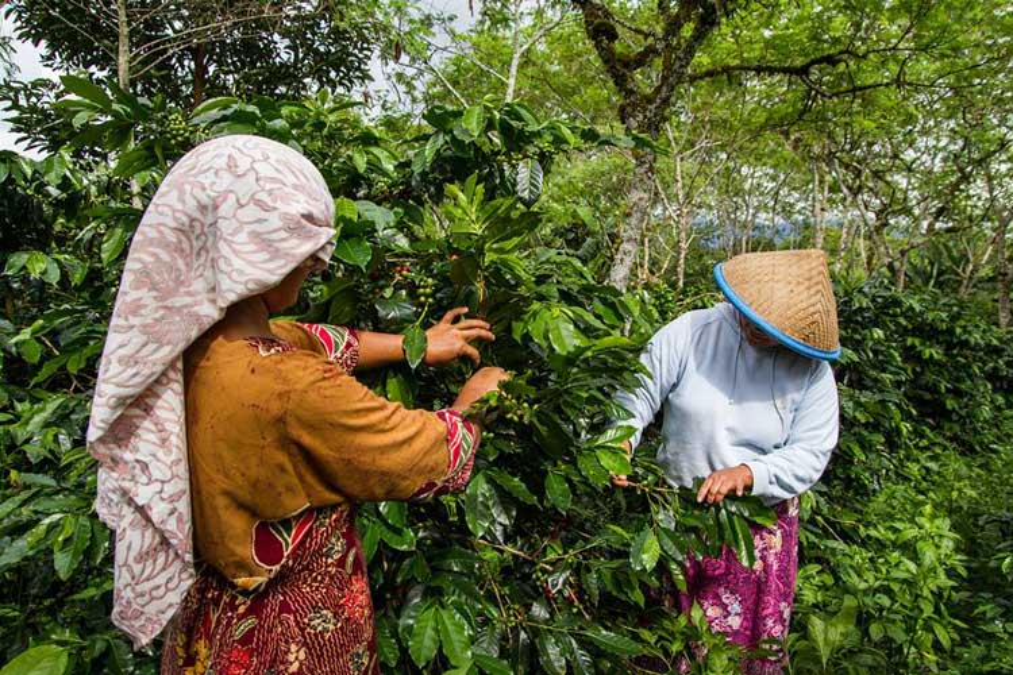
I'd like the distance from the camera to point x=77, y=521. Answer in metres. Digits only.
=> 1.56
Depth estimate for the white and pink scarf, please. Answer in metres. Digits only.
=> 1.12
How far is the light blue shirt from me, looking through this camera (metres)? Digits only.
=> 1.94
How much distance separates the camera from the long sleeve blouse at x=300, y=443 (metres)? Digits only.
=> 1.17
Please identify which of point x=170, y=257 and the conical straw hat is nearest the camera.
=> point x=170, y=257
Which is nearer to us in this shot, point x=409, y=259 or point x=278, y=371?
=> point x=278, y=371
